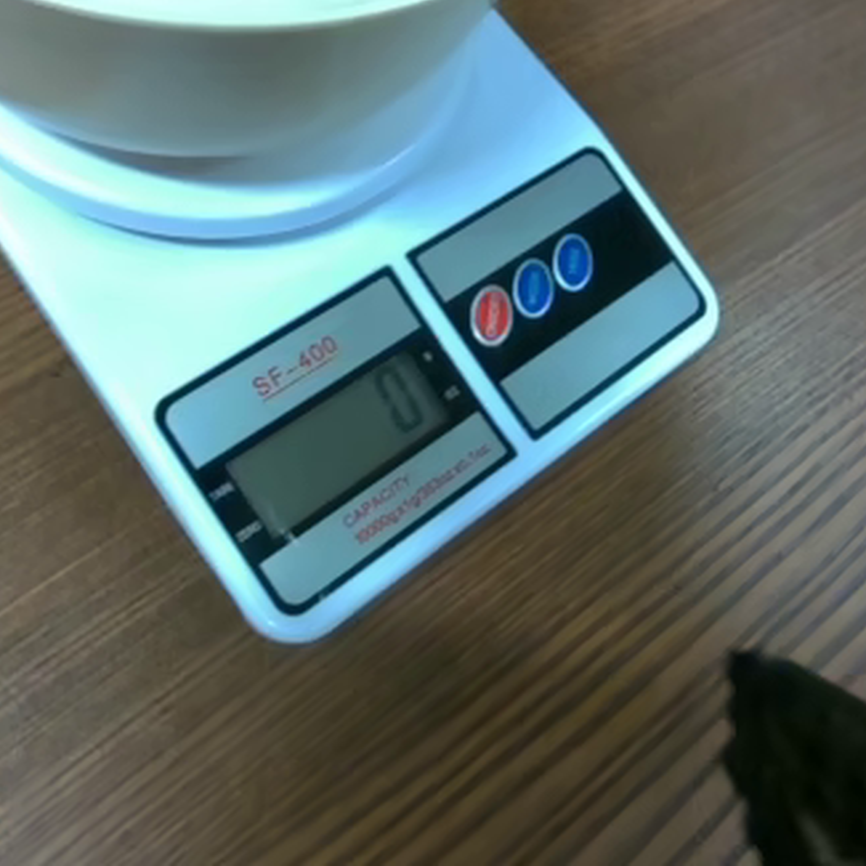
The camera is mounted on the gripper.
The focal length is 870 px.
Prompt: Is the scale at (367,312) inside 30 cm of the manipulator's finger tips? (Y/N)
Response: Y.

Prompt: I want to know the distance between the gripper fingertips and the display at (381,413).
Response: roughly 0.111 m

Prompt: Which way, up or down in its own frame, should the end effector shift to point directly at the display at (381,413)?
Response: Down.

